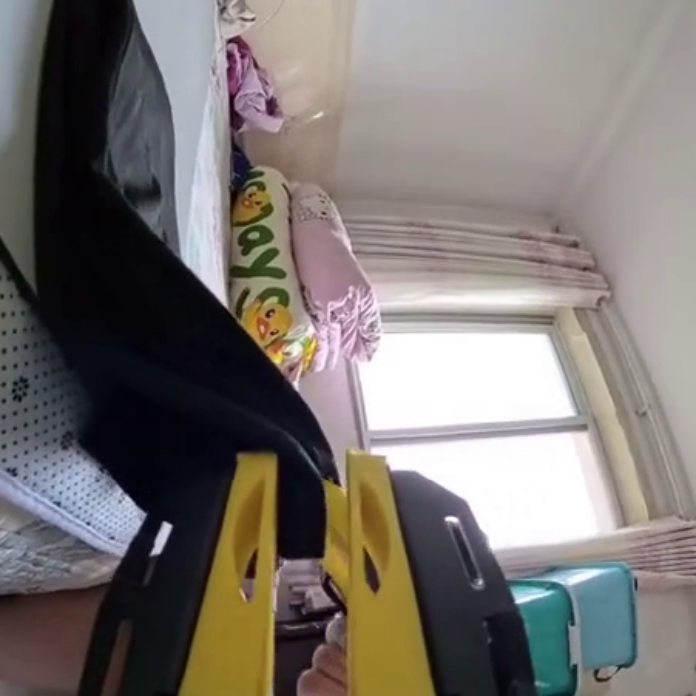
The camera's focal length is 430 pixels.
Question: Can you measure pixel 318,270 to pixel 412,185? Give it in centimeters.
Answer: Roughly 164.9 centimeters.

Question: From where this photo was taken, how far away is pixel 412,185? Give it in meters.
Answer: Somewhere near 2.988 meters.

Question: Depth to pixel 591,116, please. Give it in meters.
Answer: 2.546 meters or so.

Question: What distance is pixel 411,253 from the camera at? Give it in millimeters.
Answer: Approximately 2659 millimeters.

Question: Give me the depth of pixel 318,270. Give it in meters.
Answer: Pixel 318,270 sits about 1.689 meters away.

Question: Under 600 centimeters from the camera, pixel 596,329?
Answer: Yep.

